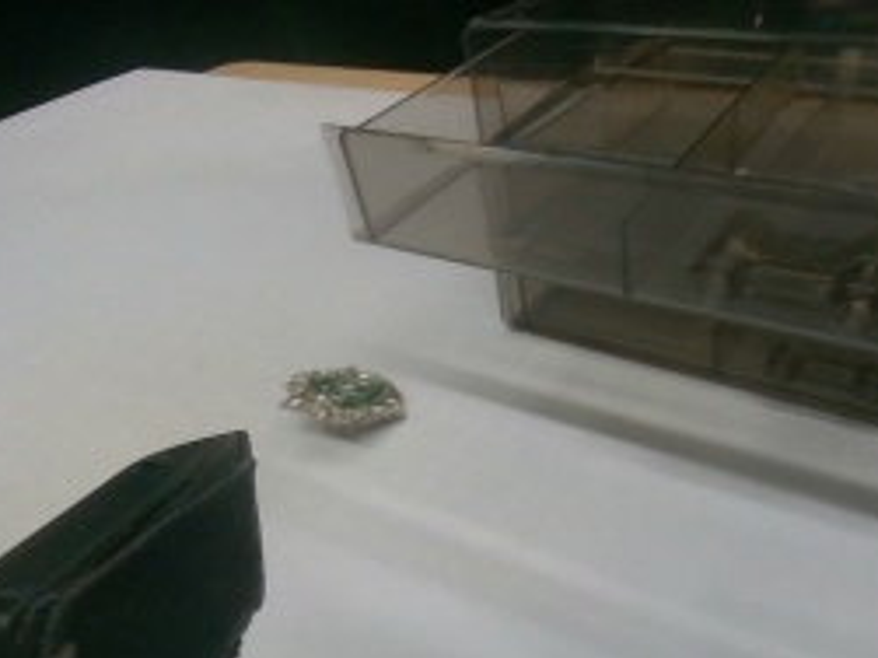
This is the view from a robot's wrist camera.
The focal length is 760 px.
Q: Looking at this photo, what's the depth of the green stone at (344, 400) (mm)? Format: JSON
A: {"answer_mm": 245}
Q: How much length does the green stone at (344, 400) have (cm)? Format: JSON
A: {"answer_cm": 3.7}
